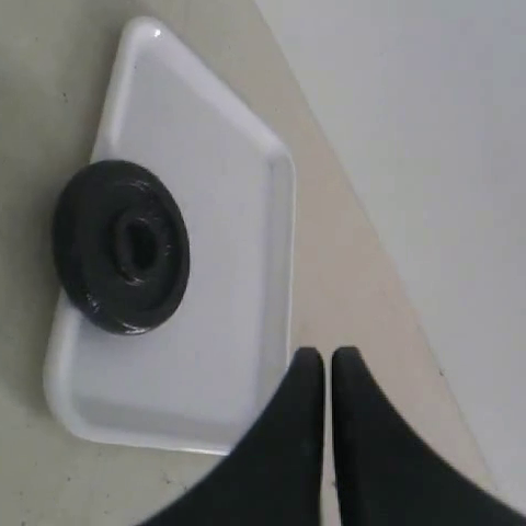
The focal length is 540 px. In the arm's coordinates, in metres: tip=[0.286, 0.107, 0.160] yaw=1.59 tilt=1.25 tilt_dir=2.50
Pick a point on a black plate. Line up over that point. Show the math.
Black plate: at (122, 248)
Going straight down, the gripper lands: left of the picture
Gap right in the picture ≈ 0.061 m
Gap up in the picture ≈ 0.096 m
Picture right, in the arm's axes = (cos(yaw), sin(yaw)) = (cos(1.59), sin(1.59)) = (-0.019, 1.000)
Picture up, in the arm's axes = (-sin(yaw), cos(yaw)) = (-1.000, -0.019)
Move = gap right · picture right + gap up · picture up = 0.061 · (-0.019, 1.000) + 0.096 · (-1.000, -0.019) = (-0.097, 0.059) m
Goal = tip + move = (0.286, 0.107) + (-0.097, 0.059) = (0.189, 0.166) m
Length of the move = √((-0.097)² + 0.059²) = 0.114 m
Lined up before moving (within 0.02 m)? 0.114 ≥ 0.02, so no
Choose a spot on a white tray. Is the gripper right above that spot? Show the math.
White tray: at (225, 219)
Going straight down, the gripper lands: left of the picture
Gap right in the picture ≈ 0.164 m
Gap up in the picture ≈ 0.172 m
Picture right, in the arm's axes = (cos(yaw), sin(yaw)) = (cos(1.59), sin(1.59)) = (-0.019, 1.000)
Picture up, in the arm's axes = (-sin(yaw), cos(yaw)) = (-1.000, -0.019)
Move = gap right · picture right + gap up · picture up = 0.164 · (-0.019, 1.000) + 0.172 · (-1.000, -0.019) = (-0.175, 0.161) m
Goal = tip + move = (0.286, 0.107) + (-0.175, 0.161) = (0.111, 0.268) m
Length of the move = √((-0.175)² + 0.161²) = 0.238 m
Lined up (within 0.02 m)? 0.238 ≥ 0.02, so no
